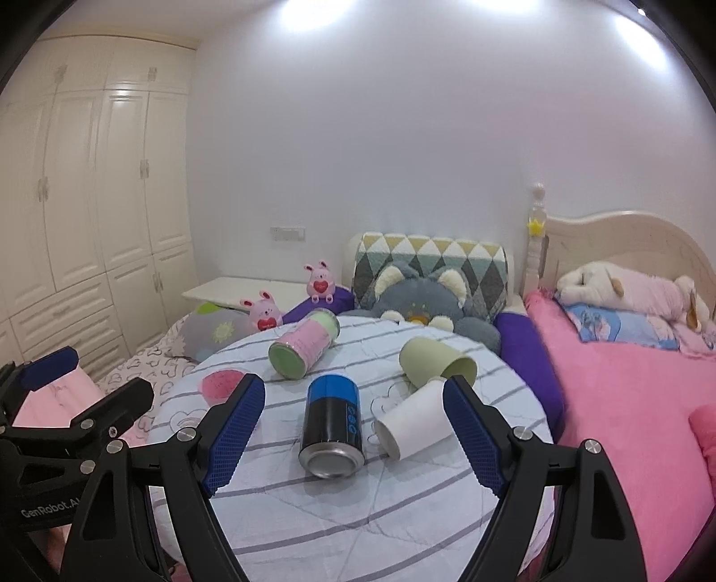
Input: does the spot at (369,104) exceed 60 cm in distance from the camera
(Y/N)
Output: Y
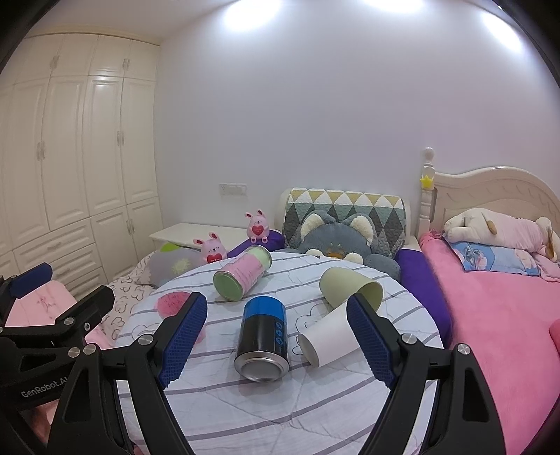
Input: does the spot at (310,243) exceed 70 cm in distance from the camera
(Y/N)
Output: Y
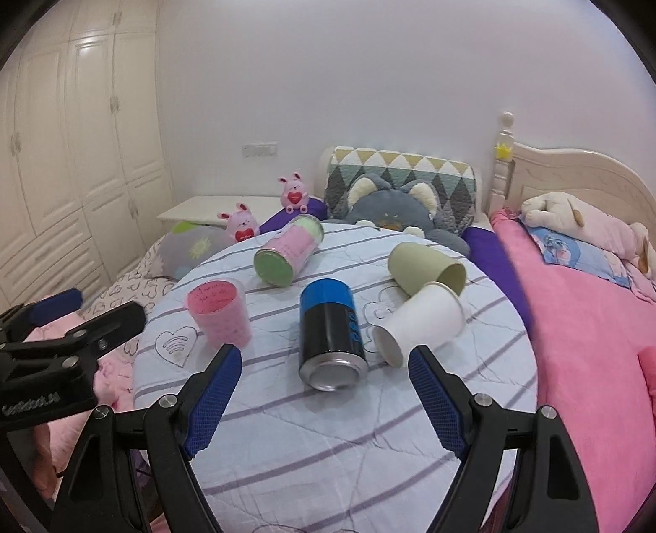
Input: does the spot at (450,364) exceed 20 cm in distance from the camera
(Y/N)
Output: Y
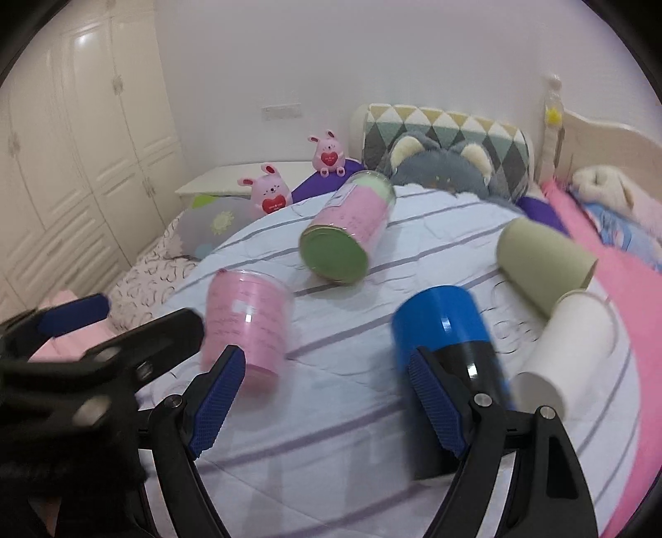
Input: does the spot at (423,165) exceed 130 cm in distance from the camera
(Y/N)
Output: N
